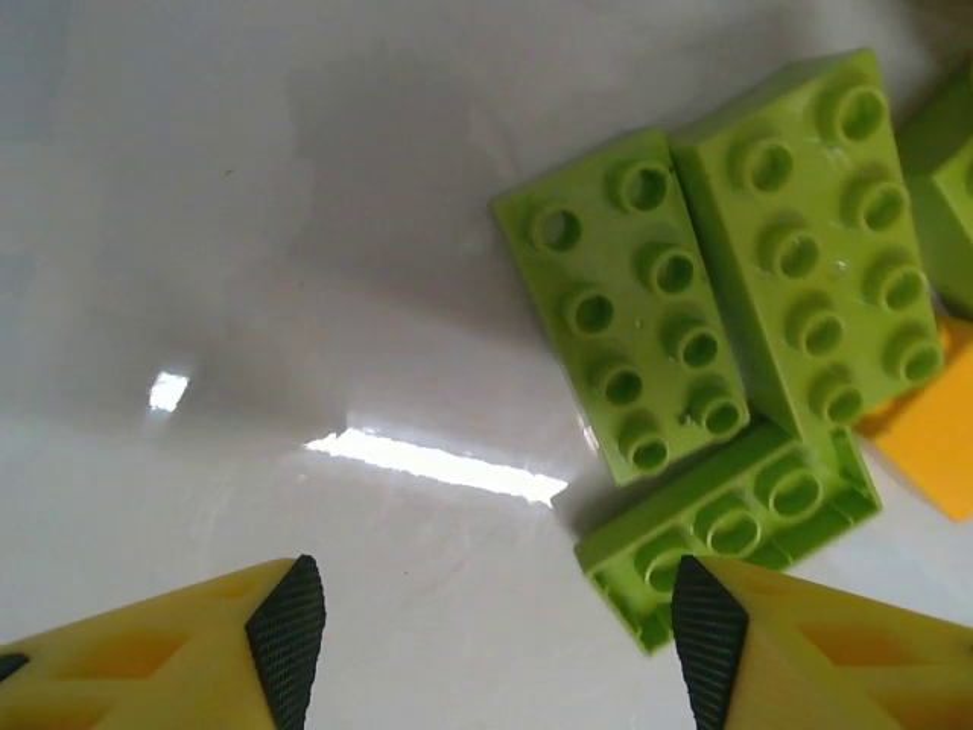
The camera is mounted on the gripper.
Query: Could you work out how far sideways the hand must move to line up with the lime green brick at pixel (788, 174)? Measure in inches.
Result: 2in to the right
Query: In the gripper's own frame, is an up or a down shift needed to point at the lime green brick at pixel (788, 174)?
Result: up
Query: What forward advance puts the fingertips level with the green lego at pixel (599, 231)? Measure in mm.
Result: 36mm
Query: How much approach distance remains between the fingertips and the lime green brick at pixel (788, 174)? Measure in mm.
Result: 32mm
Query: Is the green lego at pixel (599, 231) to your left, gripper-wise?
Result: no
